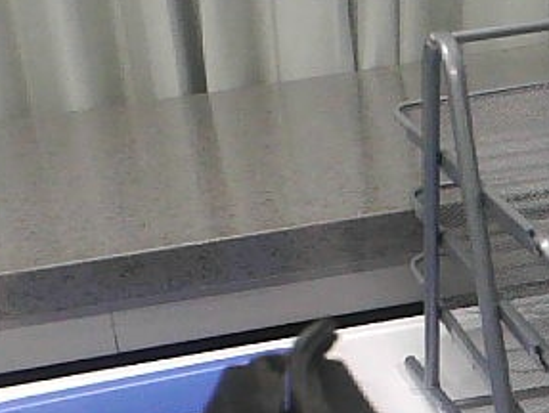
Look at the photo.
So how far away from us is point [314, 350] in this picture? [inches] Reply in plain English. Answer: The camera sees point [314, 350] at a depth of 5in.
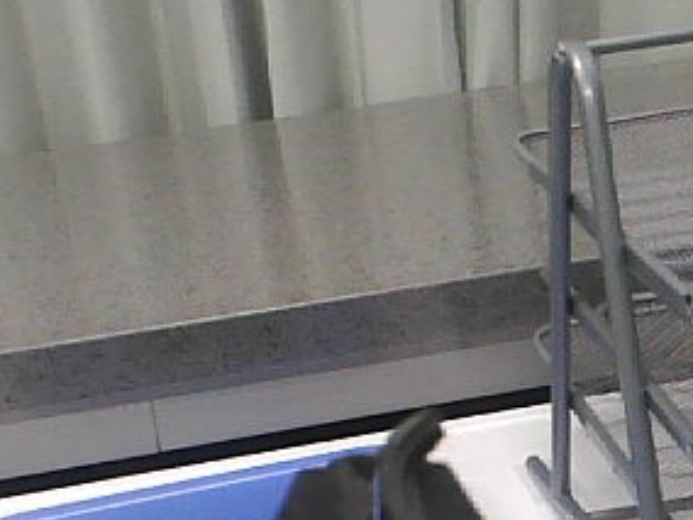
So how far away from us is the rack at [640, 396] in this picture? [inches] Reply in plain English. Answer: The camera sees the rack at [640, 396] at a depth of 19in.
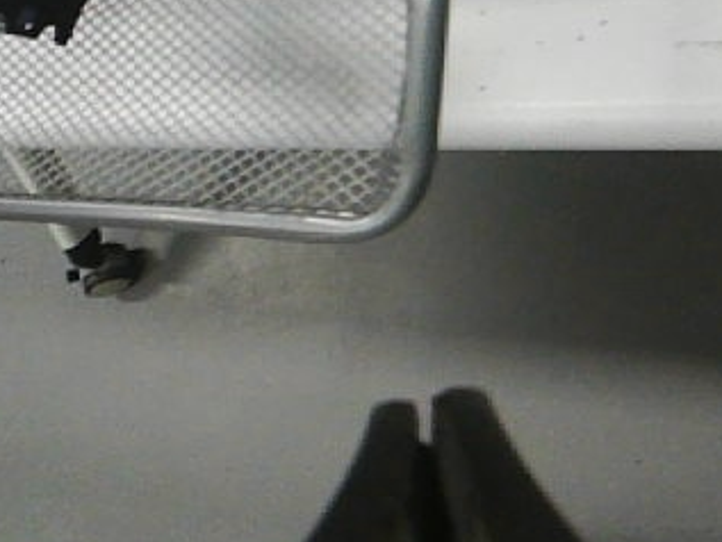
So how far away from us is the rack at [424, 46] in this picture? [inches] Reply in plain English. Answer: The camera sees the rack at [424, 46] at a depth of 8in.
